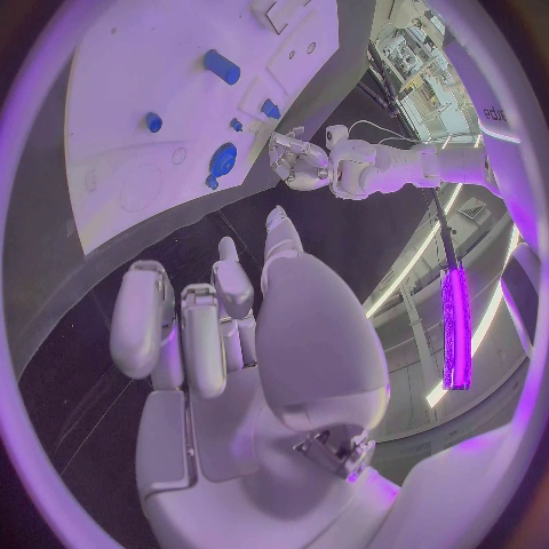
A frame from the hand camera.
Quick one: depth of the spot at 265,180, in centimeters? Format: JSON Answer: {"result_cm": 58.9}
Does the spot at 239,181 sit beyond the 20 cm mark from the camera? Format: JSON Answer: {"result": true}
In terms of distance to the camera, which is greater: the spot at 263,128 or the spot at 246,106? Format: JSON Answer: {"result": "spot at 263,128"}
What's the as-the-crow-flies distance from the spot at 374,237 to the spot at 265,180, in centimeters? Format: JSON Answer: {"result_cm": 78.6}
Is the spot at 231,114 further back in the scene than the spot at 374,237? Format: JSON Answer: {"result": false}
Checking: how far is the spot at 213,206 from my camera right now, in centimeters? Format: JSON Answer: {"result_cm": 39.3}
